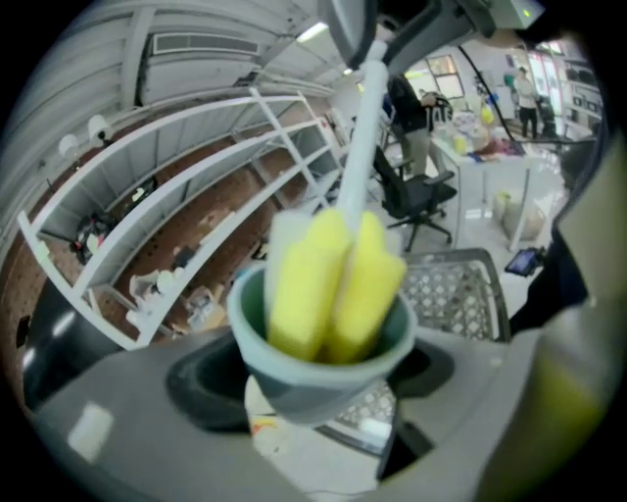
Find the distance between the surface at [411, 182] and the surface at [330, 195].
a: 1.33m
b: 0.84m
a: 1.33m

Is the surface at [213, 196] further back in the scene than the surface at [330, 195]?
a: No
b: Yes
a: No

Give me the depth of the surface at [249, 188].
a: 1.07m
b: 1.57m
b: 1.57m

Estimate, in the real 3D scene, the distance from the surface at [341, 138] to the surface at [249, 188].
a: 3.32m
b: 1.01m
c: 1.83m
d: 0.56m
a: 3.32m

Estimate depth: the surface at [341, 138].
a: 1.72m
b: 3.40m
b: 3.40m

